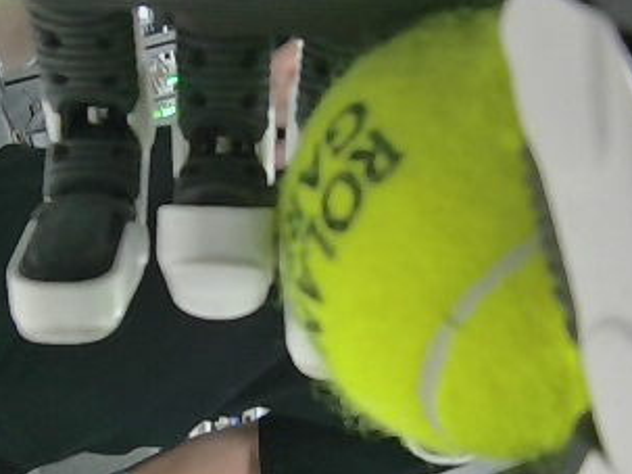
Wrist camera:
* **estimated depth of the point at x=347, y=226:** 11 cm
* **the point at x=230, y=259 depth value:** 17 cm
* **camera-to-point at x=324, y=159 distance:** 11 cm
